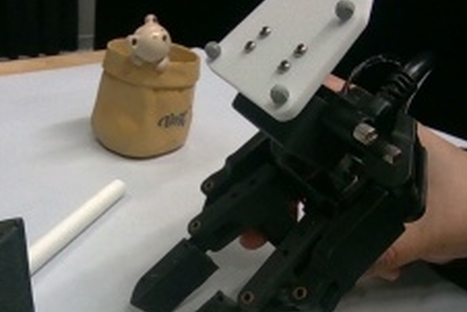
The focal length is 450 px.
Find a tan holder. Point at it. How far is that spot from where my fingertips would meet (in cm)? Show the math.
Where the fingertips would meet: pixel (246, 249), depth ≈ 11.4 cm
Tan holder: pixel (143, 108), depth ≈ 34.1 cm
Forward = object depth - fingertip depth = 34.1 - 11.4 = 22.7 cm
Right of the fingertips ≈ -5.9 cm
Down from the fingertips ≈ -9.2 cm
Total distance = √(forward² + right² + down²) = √(22.7² + (-5.9)² + (-9.2)²) = 25.2 cm
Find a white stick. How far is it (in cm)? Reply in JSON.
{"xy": [67, 230], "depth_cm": 25.6}
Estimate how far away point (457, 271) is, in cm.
29.8
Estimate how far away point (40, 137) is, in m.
0.37
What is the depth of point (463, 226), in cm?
21.8
